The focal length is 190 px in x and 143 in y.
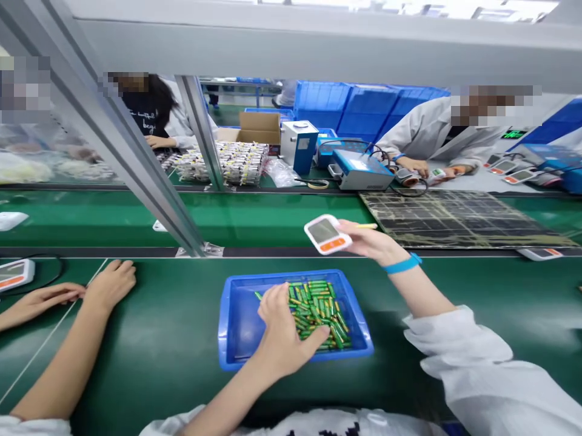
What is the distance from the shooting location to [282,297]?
285 mm

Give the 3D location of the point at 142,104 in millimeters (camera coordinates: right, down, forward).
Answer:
(-639, -648, 779)

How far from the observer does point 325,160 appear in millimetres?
888

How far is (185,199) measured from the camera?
80.9 cm

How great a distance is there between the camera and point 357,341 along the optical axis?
362 millimetres

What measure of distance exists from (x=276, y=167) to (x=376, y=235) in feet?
2.015

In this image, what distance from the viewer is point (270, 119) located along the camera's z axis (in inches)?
53.70

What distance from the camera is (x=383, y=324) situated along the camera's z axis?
459mm

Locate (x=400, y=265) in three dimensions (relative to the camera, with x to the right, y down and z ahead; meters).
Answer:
(0.183, 0.107, 0.335)

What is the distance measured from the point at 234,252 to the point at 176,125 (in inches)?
35.02

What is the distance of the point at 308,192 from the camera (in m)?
0.761

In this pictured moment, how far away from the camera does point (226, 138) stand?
4.599ft

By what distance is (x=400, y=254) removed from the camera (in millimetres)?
332

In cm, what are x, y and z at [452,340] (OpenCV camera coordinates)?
(22.9, 23.1, 28.8)

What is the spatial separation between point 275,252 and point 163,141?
0.852m
